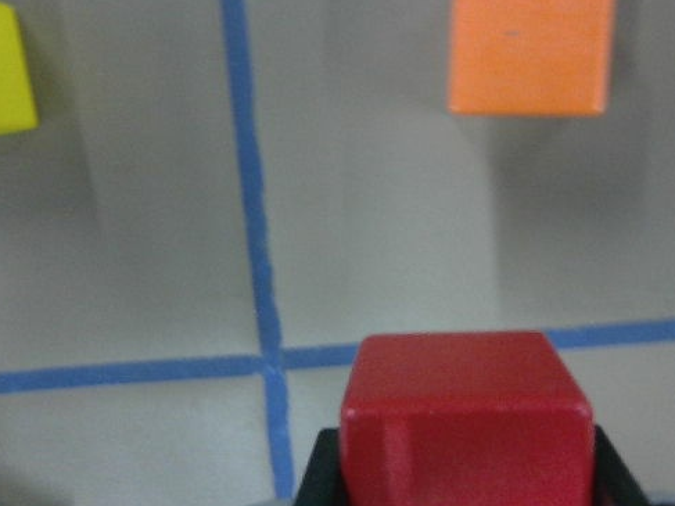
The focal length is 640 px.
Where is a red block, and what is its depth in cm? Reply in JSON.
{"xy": [467, 434], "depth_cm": 13.1}
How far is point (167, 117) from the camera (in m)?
0.261
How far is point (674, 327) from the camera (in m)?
0.264
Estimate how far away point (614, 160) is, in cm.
25.4
